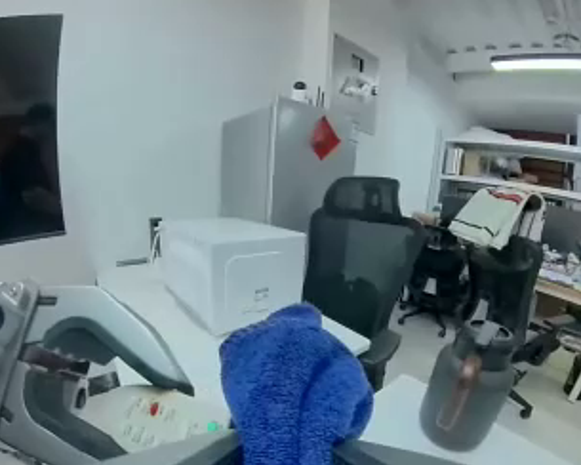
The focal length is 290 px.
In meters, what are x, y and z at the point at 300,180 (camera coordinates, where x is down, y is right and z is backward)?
(-0.238, 0.042, -1.317)

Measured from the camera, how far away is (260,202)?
131.0cm

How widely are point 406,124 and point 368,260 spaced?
6.590 ft

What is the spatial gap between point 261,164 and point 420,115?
220.0 centimetres

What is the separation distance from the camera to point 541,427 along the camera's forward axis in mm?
1114

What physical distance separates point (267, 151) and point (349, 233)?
494 millimetres

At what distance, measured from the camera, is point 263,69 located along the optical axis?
170.9 cm

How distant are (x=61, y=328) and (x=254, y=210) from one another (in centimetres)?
123.0

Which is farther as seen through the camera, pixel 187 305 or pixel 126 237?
pixel 126 237

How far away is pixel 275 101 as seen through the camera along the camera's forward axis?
3.896 feet

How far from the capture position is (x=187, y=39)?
1414 millimetres

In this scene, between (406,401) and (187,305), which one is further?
(187,305)

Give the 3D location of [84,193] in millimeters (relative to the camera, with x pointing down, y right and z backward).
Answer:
(-221, -971, -1224)

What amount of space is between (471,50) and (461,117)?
0.839 meters

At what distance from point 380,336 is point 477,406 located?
0.509 metres

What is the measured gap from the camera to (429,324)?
2473 mm

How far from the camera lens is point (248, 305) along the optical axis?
736mm

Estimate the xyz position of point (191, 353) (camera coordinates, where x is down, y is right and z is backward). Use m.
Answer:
(0.283, -0.240, -0.625)

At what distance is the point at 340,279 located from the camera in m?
1.201

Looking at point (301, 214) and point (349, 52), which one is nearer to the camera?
point (301, 214)

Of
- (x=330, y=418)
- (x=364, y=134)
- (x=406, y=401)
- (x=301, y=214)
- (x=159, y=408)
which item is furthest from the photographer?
(x=364, y=134)

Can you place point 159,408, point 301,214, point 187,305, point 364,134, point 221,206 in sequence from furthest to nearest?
point 364,134, point 221,206, point 301,214, point 187,305, point 159,408

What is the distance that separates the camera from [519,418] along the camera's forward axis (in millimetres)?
1214
